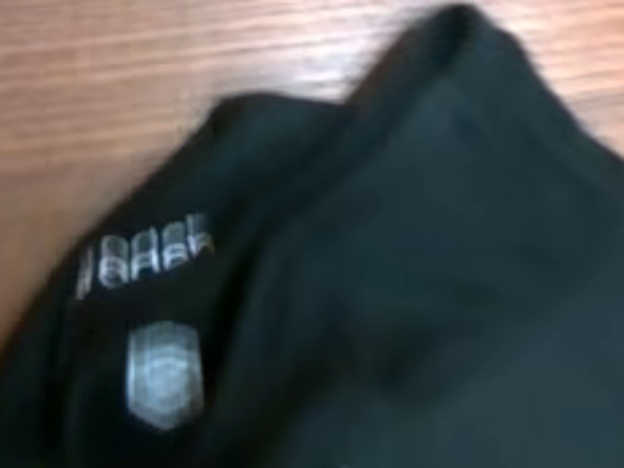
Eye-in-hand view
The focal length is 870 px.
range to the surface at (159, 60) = 9.0in
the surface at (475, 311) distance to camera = 9.4in
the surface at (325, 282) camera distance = 9.0in
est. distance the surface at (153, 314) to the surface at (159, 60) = 2.5in
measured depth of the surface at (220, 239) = 8.9in
